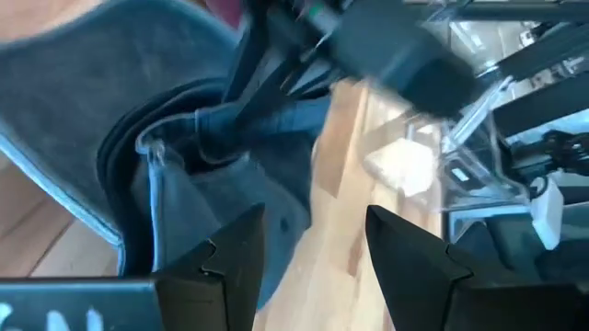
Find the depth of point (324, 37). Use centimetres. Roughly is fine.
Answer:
13 cm
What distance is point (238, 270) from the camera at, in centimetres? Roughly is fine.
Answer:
7 cm
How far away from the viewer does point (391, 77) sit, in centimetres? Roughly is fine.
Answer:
10 cm
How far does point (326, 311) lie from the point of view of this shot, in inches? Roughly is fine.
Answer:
10 in
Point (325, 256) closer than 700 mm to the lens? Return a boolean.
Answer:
true
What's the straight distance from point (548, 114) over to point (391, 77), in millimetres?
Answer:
2149 mm
